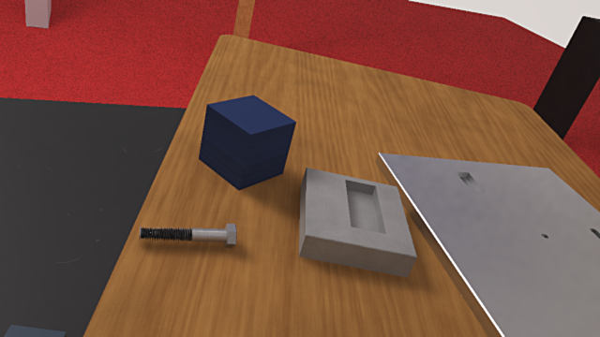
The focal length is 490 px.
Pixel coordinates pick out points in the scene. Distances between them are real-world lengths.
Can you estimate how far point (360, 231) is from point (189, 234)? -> 103 millimetres
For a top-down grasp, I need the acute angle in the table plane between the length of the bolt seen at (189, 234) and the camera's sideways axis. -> 14°
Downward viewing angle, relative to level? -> 30°
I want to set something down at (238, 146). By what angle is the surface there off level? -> 90°
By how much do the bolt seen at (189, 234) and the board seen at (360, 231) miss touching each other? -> 39 millimetres
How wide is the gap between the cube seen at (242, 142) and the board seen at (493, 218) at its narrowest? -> 89 millimetres
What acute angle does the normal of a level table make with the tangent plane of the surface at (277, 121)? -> 89°
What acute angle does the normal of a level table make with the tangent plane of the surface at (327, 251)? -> 0°
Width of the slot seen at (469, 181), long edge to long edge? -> 14 millimetres
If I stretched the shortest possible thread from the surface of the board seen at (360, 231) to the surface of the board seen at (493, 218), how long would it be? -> 12 millimetres
